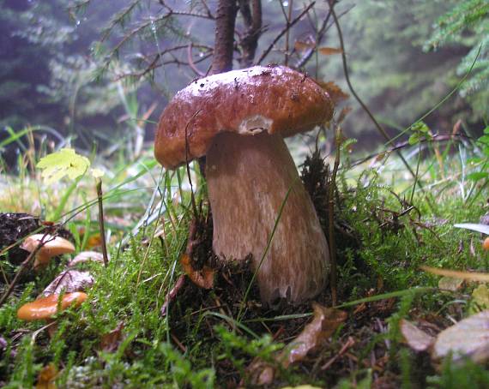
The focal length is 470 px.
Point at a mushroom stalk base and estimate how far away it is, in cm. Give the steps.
Pixel: (257, 212)
Edges: (226, 134), (304, 300)
Size in the image = √((304 − 226)² + (300 − 134)²) = 183 px
Physical size ≈ 12.3 cm
Distance from the camera = focal length × physical size ÷ size in the image = 470 × 12.3 ÷ 183 = 31.6 cm
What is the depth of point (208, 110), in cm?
28.2
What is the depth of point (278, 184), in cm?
31.3
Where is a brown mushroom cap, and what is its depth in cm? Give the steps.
Pixel: (238, 109)
Edges: (156, 133), (322, 90)
Size in the image = √((322 − 156)² + (133 − 90)²) = 171 px
Physical size ≈ 10.4 cm
Distance from the camera = focal length × physical size ÷ size in the image = 470 × 10.4 ÷ 171 = 28.6 cm
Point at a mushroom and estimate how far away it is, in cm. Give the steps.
Pixel: (254, 170)
Edges: (223, 73), (297, 302)
Size in the image = √((297 − 223)² + (302 − 73)²) = 241 px
Physical size ≈ 15.8 cm
Distance from the camera = focal length × physical size ÷ size in the image = 470 × 15.8 ÷ 241 = 30.8 cm
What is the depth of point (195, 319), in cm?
29.5
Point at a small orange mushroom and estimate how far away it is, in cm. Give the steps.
Pixel: (49, 306)
Edges: (17, 315), (87, 296)
Size in the image = √((87 − 17)² + (315 − 296)²) = 73 px
Physical size ≈ 4.1 cm
Distance from the camera = focal length × physical size ÷ size in the image = 470 × 4.1 ÷ 73 = 26.4 cm
